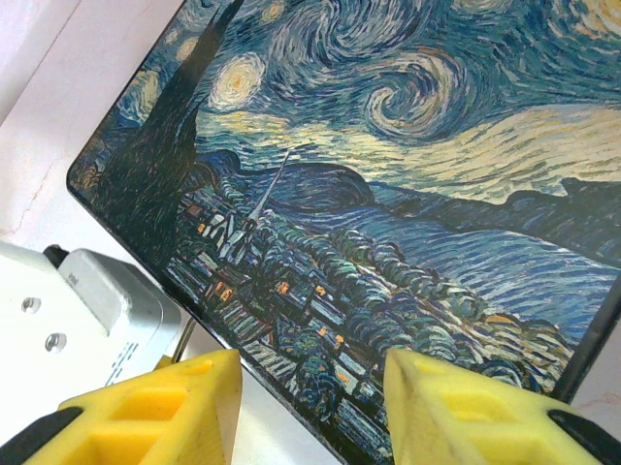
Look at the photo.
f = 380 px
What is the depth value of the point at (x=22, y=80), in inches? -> 21.9 inches
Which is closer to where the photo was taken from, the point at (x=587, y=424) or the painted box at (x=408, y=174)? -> the point at (x=587, y=424)
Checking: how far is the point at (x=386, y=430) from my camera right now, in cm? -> 9.2 centimeters
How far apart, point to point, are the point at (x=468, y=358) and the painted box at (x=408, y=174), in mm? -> 53 millimeters
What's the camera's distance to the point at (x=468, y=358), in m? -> 0.090 meters
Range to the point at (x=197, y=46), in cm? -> 19.4 centimeters
